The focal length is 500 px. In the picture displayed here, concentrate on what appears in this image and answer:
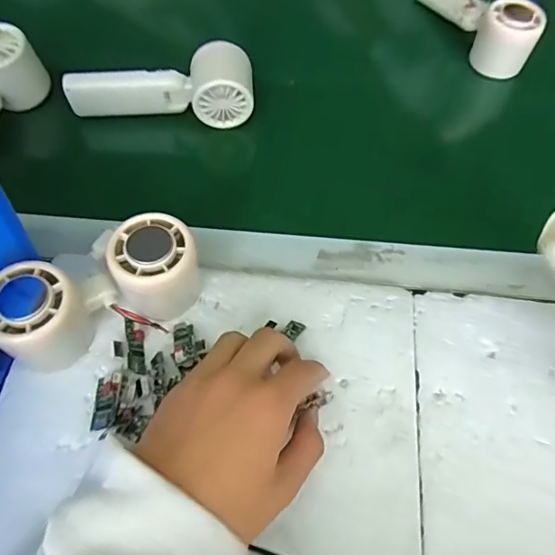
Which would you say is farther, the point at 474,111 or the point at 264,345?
the point at 474,111

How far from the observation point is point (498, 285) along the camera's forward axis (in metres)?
0.40

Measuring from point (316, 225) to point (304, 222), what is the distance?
0.077ft

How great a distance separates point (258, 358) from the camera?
0.927 feet

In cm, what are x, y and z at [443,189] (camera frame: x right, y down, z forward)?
(28.2, -14.9, 85.7)

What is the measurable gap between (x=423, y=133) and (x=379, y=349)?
1.892 feet

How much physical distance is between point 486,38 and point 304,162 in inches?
13.09

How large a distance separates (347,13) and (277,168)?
0.842 ft

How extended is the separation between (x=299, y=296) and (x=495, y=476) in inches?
6.72

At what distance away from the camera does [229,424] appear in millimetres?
241

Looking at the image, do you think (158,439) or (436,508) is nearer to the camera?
(158,439)

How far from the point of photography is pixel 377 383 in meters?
0.34

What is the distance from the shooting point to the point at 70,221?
0.41 metres

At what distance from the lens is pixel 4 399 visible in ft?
1.09

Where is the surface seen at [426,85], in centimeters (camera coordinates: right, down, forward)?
(20.3, -26.2, 68.6)

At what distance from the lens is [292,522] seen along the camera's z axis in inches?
11.51

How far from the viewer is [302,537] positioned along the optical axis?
28.9 centimetres

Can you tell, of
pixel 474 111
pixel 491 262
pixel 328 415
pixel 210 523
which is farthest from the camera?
pixel 474 111

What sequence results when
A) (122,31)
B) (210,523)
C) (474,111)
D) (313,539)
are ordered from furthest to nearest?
(122,31) → (474,111) → (313,539) → (210,523)

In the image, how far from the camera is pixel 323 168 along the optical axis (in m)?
0.80

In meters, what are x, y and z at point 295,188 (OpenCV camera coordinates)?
(0.027, -0.138, 0.782)

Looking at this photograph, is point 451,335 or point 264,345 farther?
point 451,335

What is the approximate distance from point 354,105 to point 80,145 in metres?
0.46
